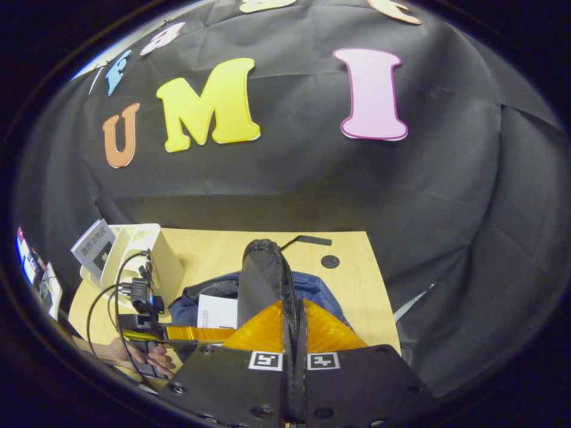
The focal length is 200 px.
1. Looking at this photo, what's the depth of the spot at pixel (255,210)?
64.5cm
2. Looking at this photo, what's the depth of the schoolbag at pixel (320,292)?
41.3cm
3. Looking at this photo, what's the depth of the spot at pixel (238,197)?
62.1cm
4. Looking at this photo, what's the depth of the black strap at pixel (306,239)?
64.7cm
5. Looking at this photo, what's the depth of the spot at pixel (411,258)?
59.4cm
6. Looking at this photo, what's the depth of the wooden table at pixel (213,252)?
64.0cm
